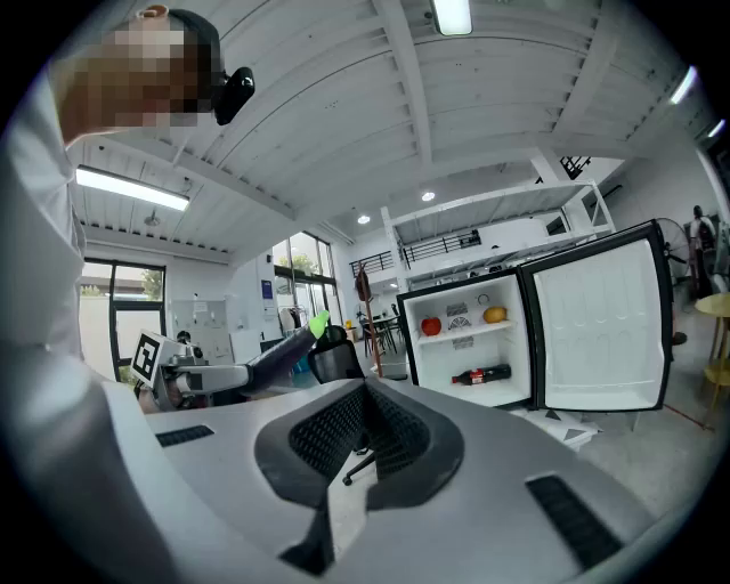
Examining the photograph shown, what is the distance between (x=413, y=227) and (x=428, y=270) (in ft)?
1.44

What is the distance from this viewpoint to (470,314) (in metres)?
0.66

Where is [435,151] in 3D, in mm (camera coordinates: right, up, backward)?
(799, 1647, -1584)

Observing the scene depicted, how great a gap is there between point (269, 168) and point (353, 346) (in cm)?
202.7

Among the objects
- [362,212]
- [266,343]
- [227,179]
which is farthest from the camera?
[362,212]

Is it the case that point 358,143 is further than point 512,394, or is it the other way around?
point 358,143

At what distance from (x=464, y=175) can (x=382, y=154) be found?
139.87 inches

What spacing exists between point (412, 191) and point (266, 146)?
4.01 metres

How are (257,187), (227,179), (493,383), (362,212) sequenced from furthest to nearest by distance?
(362,212)
(257,187)
(227,179)
(493,383)

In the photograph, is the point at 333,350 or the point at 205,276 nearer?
the point at 333,350

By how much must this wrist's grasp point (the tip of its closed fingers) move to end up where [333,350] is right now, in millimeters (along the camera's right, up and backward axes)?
(-251, -405, -1217)

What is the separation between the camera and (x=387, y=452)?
0.07 metres

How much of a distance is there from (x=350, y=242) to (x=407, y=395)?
7296 millimetres

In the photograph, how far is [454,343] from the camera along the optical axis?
2.232 feet

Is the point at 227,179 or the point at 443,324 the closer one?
the point at 443,324

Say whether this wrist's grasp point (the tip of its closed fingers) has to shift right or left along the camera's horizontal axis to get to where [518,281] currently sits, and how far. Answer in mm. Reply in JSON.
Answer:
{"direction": "right", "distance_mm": 473}

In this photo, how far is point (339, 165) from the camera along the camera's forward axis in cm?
169.9

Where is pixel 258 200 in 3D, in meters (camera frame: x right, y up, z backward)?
(-1.265, 1.095, -1.692)

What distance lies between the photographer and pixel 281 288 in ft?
13.98

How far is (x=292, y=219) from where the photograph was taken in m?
2.26

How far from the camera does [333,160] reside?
160.0 centimetres

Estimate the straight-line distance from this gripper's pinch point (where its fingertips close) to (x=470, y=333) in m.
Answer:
0.55

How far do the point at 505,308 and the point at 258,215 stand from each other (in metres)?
2.88

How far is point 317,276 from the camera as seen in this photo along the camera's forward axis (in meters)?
5.79

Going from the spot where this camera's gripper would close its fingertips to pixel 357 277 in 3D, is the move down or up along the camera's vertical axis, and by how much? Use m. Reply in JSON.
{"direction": "up", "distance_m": 0.196}

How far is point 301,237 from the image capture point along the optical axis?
17.863 feet

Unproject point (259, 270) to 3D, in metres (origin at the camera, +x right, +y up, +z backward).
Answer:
(-2.404, 0.506, -3.522)
